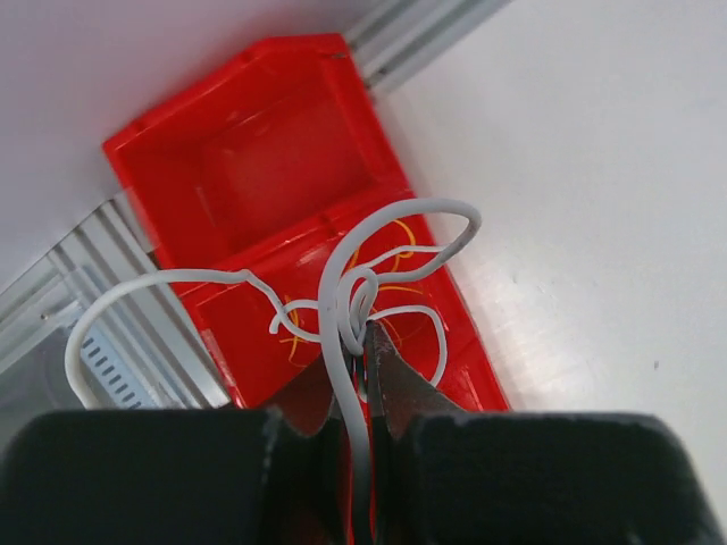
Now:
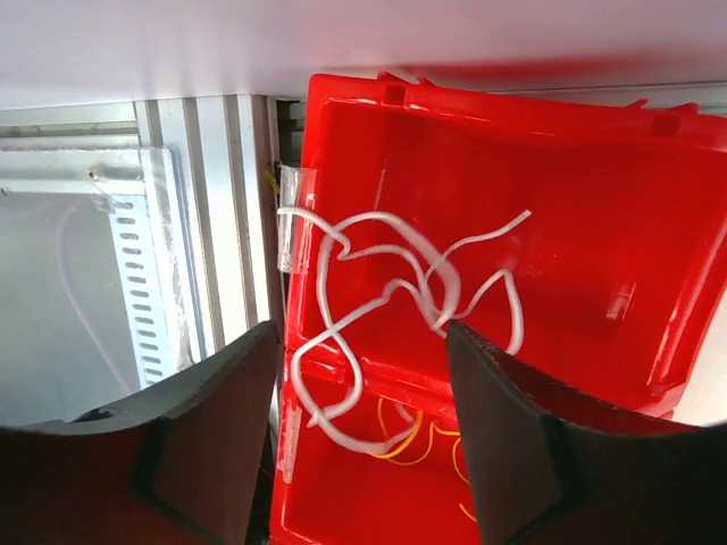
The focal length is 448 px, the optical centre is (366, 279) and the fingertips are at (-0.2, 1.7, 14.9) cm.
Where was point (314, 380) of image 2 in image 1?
[212, 302]
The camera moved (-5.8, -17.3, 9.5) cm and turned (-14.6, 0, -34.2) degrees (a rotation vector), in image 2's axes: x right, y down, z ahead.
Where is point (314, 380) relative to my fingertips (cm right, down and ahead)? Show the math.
Match in image 1: (212, 302)
Lens distortion: small
With the camera's turn undone = (212, 302) rotated by (14.6, 0, 34.2) degrees = (254, 97)
Shift in y = 97 - 380 = -283 px
Pixels from centre = 97 - 279 = -182 px
Depth = (focal length * move down - pixels from centre * move ahead) / shift = (448 * (-17.3) - (-182) * 9.5) / (-283) = (-7750.4 - (-1729)) / (-283) = -6021.4 / (-283) = 21.3 cm
Right of the camera = (x - centre x) * depth / focal length = (314 - 366) * 21.3 / 448 = -2.5 cm
Down from the camera = (y - centre y) * depth / focal length = (380 - 279) * 21.3 / 448 = 4.8 cm
From the fingertips = (right, down, depth) - fingertips = (-2.5, 4.8, 21.3) - (-0.2, 1.7, 14.9) = (-2.3, 3.1, 6.4) cm
Between the fingers? no
